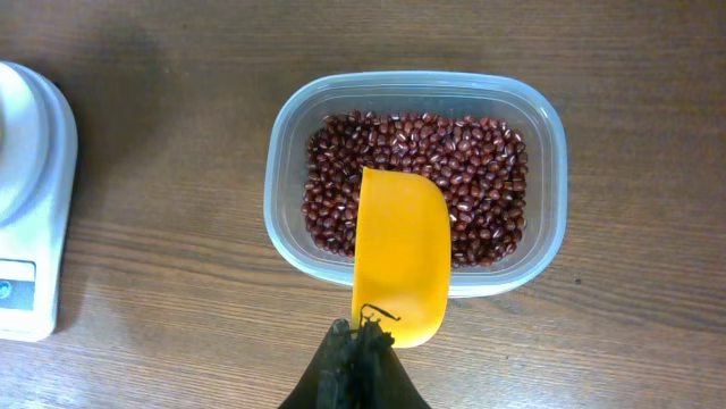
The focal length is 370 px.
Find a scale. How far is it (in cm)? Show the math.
Pixel: (39, 136)
Endpoints: (38, 74), (38, 340)
Span in pixels = 340 - 74 = 266 px
Actual span ≈ 21.3 cm
Distance = focal length × actual span / span in pixels = 370 × 21.3 / 266 = 29.6 cm
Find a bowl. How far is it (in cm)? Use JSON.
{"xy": [452, 94], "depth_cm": 20.9}
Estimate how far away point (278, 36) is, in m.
0.302
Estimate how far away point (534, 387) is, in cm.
24.1
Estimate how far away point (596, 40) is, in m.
0.266
